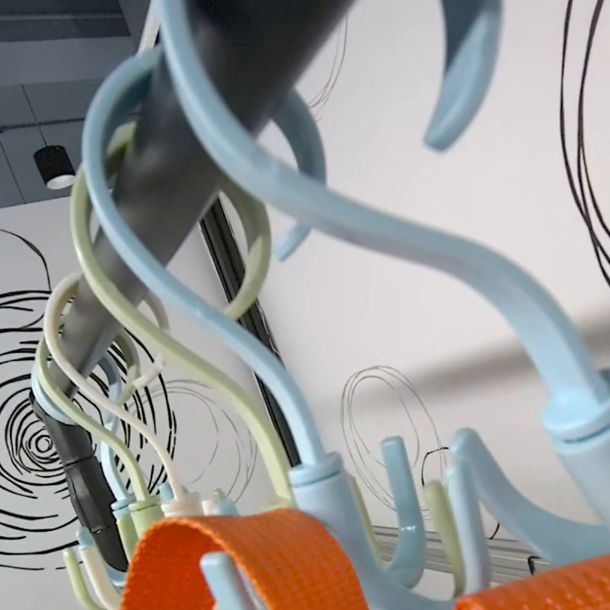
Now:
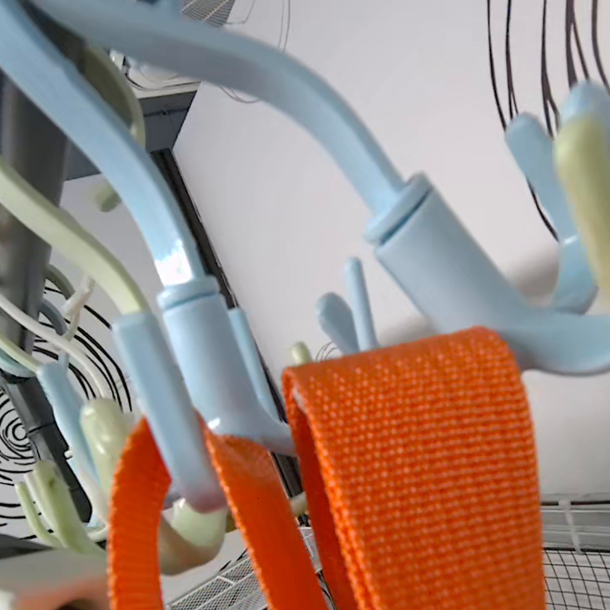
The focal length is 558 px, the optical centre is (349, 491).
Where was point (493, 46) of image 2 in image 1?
[565, 100]
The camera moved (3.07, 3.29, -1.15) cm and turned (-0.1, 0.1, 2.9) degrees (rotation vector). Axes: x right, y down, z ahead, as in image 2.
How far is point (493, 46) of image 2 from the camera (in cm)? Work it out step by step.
Match in image 1: (565, 100)
Lens distortion: small, but non-square pixels can throw off triangulation
Estimated depth ≈ 36.9 cm
